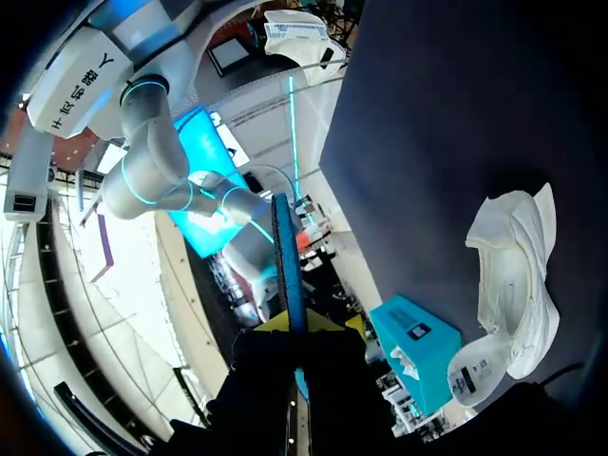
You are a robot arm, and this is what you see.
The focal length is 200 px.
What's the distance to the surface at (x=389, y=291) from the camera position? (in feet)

Looks like 2.5 ft.

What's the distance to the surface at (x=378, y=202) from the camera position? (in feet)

Looks like 1.8 ft.

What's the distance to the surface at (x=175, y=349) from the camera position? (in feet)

Looks like 14.9 ft.

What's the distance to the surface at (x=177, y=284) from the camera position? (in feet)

Looks like 16.7 ft.

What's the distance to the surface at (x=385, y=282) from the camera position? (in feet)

Looks like 2.6 ft.

